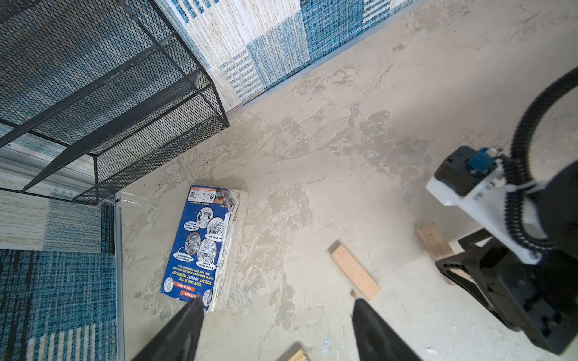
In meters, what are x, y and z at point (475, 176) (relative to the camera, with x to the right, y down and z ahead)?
(0.169, 0.002, 0.172)

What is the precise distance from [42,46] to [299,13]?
0.432 m

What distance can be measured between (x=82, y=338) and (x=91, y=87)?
452 mm

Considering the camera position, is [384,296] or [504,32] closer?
[384,296]

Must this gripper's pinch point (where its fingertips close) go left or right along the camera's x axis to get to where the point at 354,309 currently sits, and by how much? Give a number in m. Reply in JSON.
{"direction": "right", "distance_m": 0.035}

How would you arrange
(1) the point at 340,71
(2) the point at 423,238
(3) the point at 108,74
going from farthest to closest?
(1) the point at 340,71
(3) the point at 108,74
(2) the point at 423,238

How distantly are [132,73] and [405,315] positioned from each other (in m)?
0.584

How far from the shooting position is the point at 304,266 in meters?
0.338

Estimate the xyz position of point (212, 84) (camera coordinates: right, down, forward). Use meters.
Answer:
(-0.138, -0.177, 0.430)

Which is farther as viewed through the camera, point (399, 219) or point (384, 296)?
point (399, 219)

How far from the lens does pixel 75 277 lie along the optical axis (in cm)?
42.8

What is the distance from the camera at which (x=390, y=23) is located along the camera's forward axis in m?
0.457

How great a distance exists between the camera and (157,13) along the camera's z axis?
0.300 metres

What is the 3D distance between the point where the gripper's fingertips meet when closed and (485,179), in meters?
0.196

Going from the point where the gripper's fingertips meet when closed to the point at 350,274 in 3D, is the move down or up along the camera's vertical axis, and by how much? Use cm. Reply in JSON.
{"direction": "down", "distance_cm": 8.9}

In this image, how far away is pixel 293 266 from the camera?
343 mm

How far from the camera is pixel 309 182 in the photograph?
385 mm

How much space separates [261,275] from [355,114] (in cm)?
33.7

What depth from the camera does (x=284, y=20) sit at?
411 millimetres

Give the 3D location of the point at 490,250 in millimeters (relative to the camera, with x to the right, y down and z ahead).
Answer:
(189, 63, 180)

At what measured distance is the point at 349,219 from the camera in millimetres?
342

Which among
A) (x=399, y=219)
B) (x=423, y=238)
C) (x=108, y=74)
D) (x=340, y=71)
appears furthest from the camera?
(x=340, y=71)

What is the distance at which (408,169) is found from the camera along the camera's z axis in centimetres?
34.1

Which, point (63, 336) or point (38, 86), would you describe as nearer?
point (38, 86)

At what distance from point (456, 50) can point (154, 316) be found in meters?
0.747

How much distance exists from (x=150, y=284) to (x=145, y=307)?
0.039 meters

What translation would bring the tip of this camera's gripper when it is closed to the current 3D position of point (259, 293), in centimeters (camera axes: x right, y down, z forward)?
(-2.9, 13.9, 25.0)
